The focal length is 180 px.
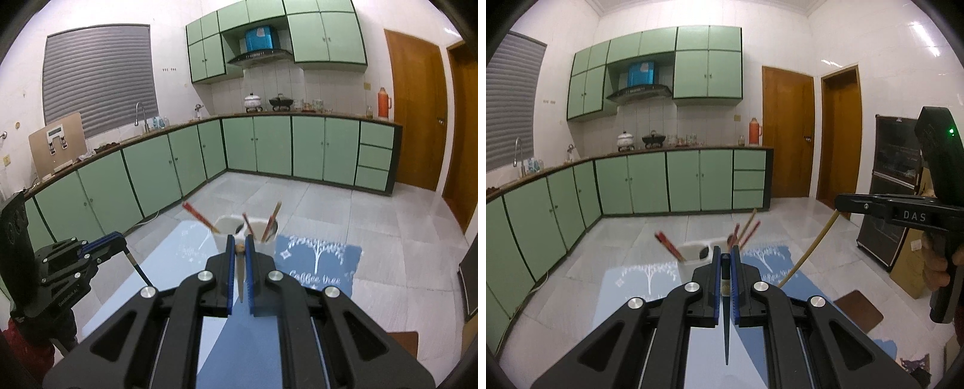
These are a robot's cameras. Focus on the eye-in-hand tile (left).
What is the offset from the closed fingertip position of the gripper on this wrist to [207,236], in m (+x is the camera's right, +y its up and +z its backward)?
(-0.106, -0.099, -0.454)

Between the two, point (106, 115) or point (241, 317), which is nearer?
point (241, 317)

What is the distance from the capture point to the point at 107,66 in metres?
1.223

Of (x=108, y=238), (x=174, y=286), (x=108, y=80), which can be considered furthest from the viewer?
(x=108, y=80)

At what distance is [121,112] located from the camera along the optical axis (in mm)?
1584

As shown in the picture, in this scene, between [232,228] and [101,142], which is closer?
[232,228]

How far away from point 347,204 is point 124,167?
2033 mm

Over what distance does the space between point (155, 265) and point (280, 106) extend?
2.109 metres

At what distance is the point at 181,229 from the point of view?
631 mm

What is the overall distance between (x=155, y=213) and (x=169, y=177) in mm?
391

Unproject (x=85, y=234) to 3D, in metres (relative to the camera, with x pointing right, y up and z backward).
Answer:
(-1.258, -0.314, -1.079)

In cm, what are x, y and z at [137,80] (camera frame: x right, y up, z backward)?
(-121.6, 136.7, -161.1)

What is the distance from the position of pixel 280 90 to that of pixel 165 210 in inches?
81.20

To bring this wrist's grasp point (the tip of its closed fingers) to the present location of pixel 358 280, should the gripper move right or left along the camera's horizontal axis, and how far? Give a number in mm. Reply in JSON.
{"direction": "right", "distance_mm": 699}

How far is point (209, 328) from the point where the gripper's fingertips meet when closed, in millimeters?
310

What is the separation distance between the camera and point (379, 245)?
1004 millimetres

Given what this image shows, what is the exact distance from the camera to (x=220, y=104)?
269.3cm

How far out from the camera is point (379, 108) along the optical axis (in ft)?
4.248

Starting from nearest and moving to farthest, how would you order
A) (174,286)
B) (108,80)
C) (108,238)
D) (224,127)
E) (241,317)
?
1. (108,238)
2. (241,317)
3. (174,286)
4. (108,80)
5. (224,127)

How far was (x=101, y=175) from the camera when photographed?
1.154 m

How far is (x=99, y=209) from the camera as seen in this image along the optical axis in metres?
1.176

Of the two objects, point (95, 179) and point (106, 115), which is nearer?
point (95, 179)

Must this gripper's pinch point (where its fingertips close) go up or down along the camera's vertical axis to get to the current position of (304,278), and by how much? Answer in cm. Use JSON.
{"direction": "down", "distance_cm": 16.8}

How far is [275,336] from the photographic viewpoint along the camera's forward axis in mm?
278

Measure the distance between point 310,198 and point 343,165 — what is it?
20.32 inches

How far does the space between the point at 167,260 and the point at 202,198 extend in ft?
4.789

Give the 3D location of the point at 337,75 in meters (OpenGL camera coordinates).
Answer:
(1.197, 1.458, -1.626)
